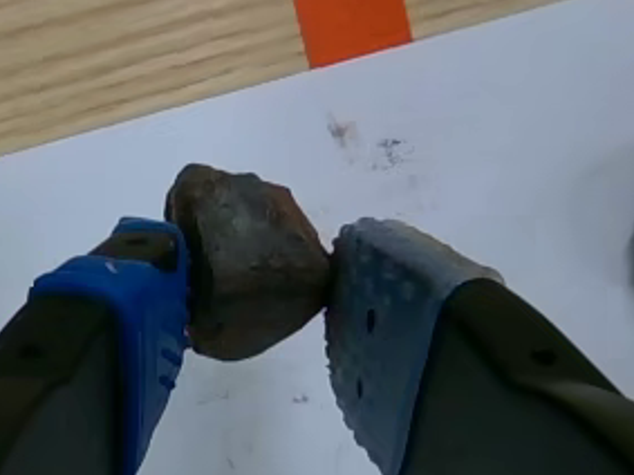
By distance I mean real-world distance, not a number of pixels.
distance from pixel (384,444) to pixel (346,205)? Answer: 5.1 cm
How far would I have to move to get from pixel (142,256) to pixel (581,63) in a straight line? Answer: 9.6 cm
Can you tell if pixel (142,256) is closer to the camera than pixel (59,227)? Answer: Yes
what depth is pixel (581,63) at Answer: 17.5 cm
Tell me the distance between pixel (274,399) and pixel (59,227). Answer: 5.2 cm
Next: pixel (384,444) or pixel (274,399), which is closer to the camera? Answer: Pixel (384,444)
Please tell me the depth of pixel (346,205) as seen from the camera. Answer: 16.6 cm
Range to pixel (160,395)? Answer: 12.9 cm
